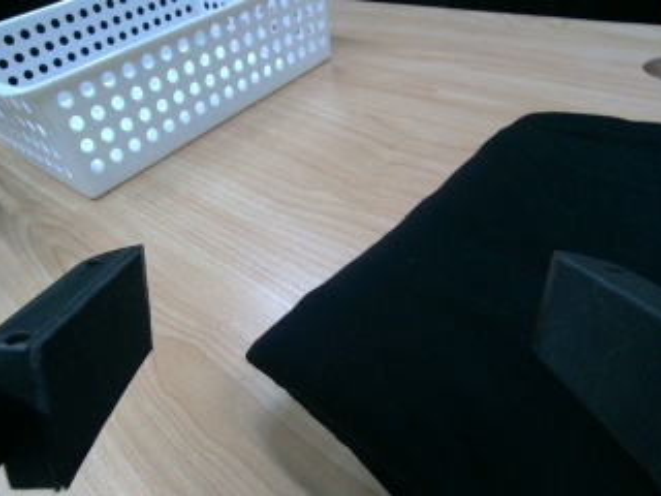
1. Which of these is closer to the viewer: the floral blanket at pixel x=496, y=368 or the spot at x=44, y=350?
There isn't a floral blanket in this view.
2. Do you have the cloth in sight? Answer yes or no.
Yes
